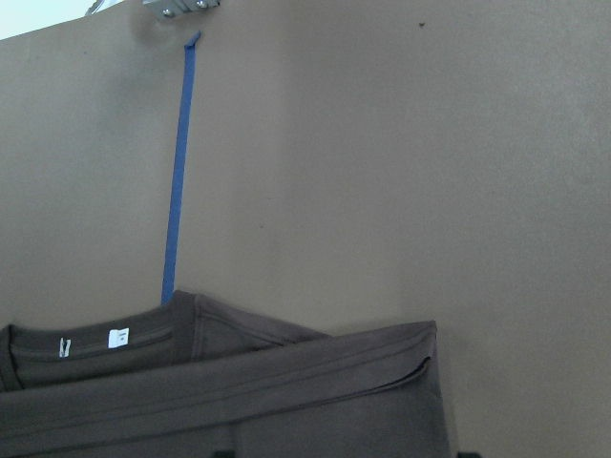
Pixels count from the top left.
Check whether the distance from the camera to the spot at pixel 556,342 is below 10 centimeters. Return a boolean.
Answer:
False
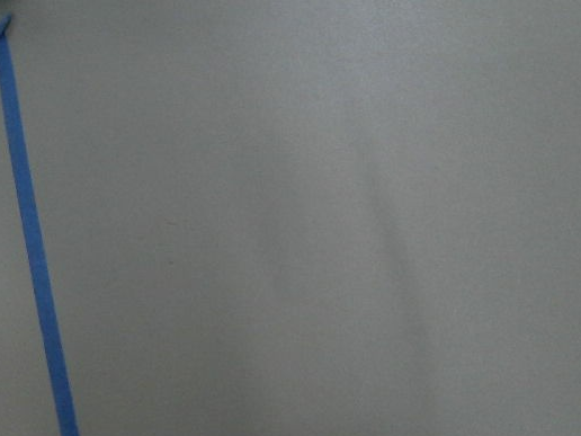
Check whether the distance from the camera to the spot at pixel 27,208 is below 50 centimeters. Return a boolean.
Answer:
True
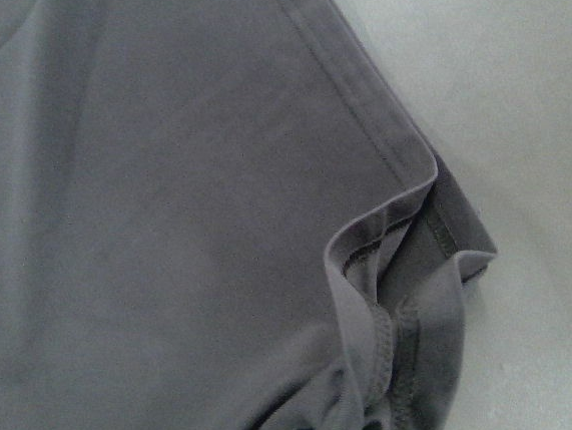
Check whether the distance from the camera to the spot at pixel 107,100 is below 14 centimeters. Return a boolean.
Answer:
False
